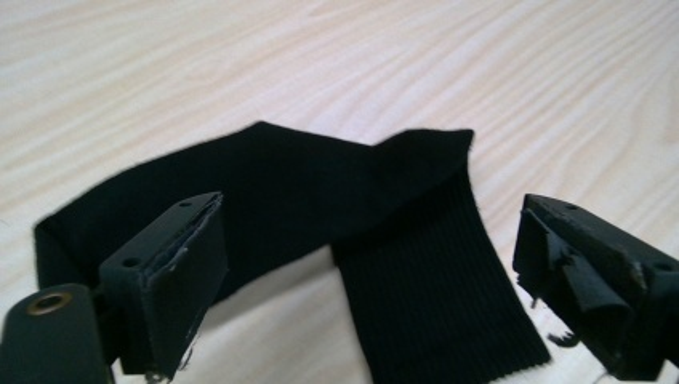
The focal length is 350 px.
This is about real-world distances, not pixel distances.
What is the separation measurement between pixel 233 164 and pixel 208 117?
1.35 inches

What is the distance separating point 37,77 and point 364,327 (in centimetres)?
21.0

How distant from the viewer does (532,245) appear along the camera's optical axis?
87 mm

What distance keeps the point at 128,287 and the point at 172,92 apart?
0.501ft

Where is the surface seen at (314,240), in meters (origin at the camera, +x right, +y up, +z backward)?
(-0.010, -0.022, -0.157)

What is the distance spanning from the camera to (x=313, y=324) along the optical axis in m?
0.14

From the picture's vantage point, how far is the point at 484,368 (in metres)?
0.14

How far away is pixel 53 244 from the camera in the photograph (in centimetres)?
14.4

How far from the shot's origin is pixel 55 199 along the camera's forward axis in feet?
0.52

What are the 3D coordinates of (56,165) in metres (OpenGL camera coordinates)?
(-0.134, 0.012, -0.163)

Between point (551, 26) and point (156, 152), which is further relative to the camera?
point (551, 26)

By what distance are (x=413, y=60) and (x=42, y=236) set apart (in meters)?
0.21

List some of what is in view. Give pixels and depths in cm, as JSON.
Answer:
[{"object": "folded black sock", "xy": [321, 208], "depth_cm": 16.0}]

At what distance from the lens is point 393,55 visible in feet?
0.69

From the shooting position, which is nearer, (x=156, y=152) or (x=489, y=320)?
(x=489, y=320)

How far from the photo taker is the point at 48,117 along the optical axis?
0.17 meters

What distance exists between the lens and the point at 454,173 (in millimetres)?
170

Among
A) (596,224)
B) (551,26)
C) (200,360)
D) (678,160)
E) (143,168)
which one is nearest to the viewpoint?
(596,224)
